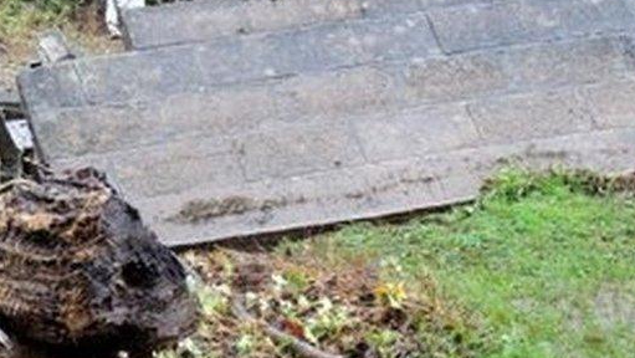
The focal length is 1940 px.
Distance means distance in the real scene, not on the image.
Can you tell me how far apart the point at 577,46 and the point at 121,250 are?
11.2ft

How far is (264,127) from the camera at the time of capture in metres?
9.18

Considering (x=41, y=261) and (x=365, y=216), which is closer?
(x=41, y=261)

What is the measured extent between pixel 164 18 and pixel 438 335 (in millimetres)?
3264

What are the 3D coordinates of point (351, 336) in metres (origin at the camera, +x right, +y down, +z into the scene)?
(0.12, 0.56, 6.95)

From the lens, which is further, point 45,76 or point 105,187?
point 45,76

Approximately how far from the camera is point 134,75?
9.39m

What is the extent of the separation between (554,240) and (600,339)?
1.11 m

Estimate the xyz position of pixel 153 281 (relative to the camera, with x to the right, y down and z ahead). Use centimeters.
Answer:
(-60, 38, 716)

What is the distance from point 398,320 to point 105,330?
1065 mm

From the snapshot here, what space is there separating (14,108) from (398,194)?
2.30 meters

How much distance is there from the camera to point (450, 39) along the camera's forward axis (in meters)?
9.69

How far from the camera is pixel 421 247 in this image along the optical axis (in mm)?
8301

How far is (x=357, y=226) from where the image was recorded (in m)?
8.64

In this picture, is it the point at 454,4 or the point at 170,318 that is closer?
the point at 170,318

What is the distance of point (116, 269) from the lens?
7.06 metres

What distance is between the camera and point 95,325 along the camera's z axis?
6.99m

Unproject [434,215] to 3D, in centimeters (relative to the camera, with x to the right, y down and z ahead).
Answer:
(52, 16, 872)

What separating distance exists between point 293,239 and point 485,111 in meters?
1.33

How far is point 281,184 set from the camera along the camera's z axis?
8868mm

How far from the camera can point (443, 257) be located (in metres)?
8.15
